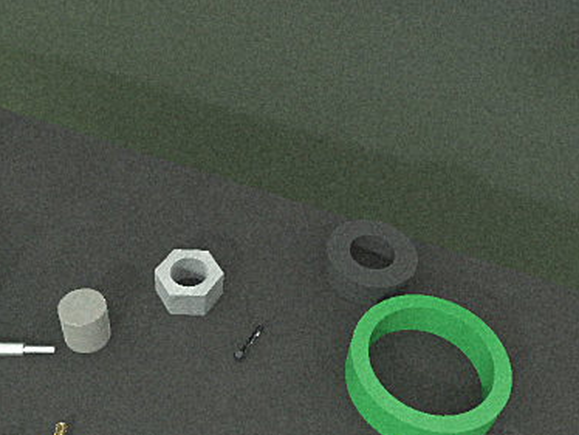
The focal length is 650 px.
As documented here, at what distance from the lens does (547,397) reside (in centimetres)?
40.5

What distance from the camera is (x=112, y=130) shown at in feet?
2.981

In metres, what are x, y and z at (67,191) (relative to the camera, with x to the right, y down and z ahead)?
(-0.168, -0.020, 0.493)

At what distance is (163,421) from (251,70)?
0.491 m

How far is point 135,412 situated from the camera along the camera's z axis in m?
0.370

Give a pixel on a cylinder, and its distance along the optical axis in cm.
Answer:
(84, 321), 37.7 cm

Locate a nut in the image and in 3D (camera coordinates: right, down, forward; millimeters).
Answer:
(183, 270), at (-71, 35, 438)

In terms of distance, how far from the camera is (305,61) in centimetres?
73.2

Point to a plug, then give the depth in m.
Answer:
(3,349), 0.383 m

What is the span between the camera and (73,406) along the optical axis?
0.369m

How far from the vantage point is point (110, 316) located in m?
0.416

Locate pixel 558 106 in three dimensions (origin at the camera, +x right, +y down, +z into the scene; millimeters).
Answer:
(271, -112, 666)

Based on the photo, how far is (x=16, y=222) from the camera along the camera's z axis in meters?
0.466

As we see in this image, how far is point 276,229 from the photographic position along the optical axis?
486 millimetres
